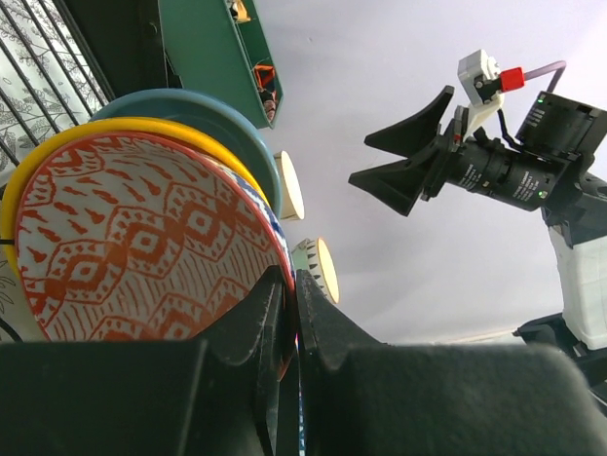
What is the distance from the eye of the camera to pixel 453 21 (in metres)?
0.618

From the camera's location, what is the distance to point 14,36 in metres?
0.208

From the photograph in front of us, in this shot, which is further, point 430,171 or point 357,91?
point 357,91

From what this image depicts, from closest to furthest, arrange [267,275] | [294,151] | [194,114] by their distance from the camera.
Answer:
1. [267,275]
2. [194,114]
3. [294,151]

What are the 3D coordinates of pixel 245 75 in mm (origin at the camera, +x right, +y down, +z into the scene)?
(-63, -165, 410)

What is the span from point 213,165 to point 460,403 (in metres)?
0.111

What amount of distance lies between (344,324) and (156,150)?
8.9cm

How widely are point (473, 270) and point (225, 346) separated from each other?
849 mm

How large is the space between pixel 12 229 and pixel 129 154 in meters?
0.055

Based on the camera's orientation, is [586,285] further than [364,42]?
No

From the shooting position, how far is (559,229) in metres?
0.450

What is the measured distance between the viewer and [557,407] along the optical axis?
0.031 metres

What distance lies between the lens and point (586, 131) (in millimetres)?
385

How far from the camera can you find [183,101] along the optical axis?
188mm

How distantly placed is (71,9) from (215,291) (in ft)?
0.621

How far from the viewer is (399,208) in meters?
0.444

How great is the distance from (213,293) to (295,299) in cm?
5.9

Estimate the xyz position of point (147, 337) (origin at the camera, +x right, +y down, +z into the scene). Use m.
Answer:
(-0.072, 0.051, 0.174)

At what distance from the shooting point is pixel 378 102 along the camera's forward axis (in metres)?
0.676

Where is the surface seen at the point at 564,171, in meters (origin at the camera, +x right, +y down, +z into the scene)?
(0.278, -0.060, 0.411)

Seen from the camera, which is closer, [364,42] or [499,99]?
[499,99]

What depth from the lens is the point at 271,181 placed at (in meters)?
0.209

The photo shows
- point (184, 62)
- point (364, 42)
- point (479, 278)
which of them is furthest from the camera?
point (479, 278)
